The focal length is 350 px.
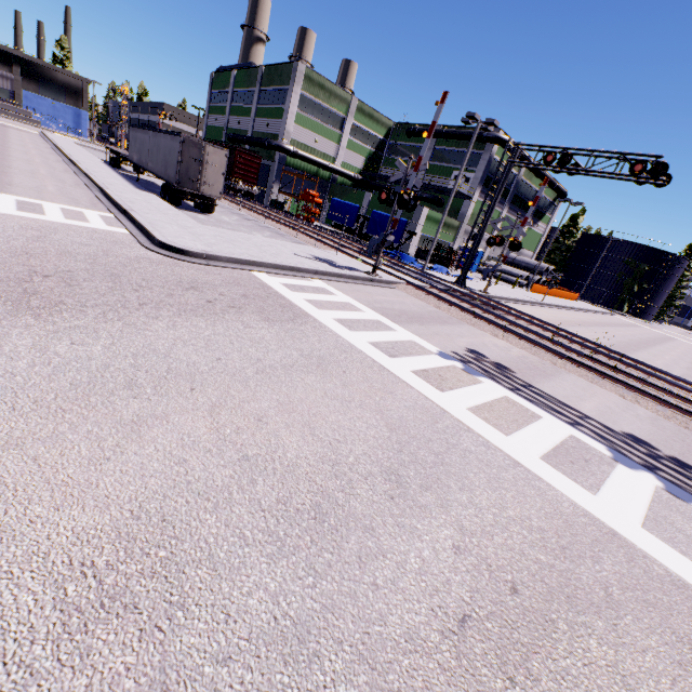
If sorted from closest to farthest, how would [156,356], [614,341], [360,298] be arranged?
[156,356] < [360,298] < [614,341]

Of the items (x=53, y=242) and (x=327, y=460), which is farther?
(x=53, y=242)

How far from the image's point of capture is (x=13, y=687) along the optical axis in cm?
178

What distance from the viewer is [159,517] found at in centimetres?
283

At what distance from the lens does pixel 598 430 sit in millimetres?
7430

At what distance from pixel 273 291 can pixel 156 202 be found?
11677 mm

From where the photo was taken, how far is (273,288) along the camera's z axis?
10.2 m

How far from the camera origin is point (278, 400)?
4.89m

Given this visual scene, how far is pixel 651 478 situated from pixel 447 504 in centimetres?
477

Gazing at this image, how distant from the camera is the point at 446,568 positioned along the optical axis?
126 inches

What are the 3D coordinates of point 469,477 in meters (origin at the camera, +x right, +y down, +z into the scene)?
(1.63, 1.73, 4.57)

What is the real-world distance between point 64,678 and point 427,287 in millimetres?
18422

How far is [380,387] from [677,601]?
433cm

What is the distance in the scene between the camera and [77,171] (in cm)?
2069

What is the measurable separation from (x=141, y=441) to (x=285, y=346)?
3.42m

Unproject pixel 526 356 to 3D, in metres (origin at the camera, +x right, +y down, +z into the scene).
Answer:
(6.09, 0.35, 11.70)

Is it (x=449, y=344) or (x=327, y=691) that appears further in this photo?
(x=449, y=344)

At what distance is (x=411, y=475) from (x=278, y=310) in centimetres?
542

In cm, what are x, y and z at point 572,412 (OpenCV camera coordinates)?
(524, 154, 800)

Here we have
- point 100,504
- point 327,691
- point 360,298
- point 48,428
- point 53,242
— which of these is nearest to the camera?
point 327,691

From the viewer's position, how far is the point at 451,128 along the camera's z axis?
41.6 meters

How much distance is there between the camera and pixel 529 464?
5.31 metres
